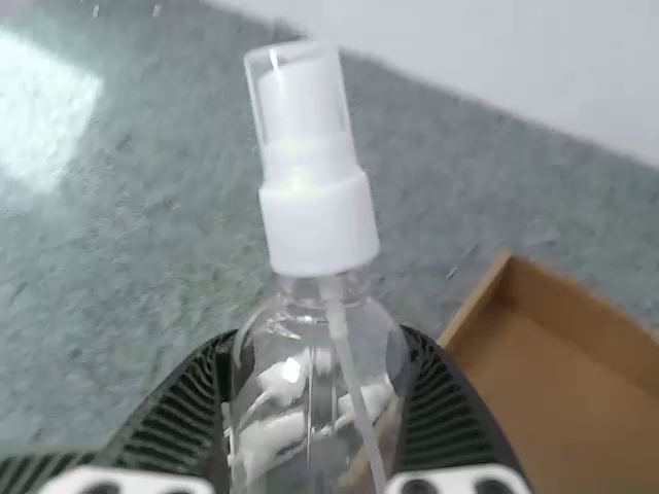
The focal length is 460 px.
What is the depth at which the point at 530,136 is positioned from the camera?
487 millimetres

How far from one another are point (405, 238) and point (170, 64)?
35.6 centimetres

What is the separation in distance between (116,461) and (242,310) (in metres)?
0.286

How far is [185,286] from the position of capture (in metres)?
0.375

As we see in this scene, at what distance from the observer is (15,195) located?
432 mm

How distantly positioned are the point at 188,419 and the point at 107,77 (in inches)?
21.57

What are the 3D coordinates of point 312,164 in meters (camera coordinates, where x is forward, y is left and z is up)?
(0.099, 0.005, 0.018)

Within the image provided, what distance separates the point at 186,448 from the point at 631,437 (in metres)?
0.334

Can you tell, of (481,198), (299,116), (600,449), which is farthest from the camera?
(481,198)

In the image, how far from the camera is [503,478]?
79mm

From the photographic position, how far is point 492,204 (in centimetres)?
43.6

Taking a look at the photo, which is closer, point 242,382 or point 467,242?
point 242,382

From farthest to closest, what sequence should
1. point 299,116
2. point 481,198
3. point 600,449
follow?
point 481,198 > point 600,449 > point 299,116

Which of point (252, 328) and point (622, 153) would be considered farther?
point (622, 153)

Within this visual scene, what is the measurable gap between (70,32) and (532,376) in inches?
25.79

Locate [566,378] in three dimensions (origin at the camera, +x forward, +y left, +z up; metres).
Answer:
(0.337, -0.165, -0.094)

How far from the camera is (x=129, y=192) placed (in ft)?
1.413

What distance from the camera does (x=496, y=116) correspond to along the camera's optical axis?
0.501 m

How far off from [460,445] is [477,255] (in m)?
0.333

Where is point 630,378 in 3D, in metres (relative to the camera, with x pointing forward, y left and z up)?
(0.331, -0.208, -0.093)

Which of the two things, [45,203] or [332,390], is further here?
[45,203]

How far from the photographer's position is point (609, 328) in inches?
12.76

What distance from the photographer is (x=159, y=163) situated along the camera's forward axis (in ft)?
1.489
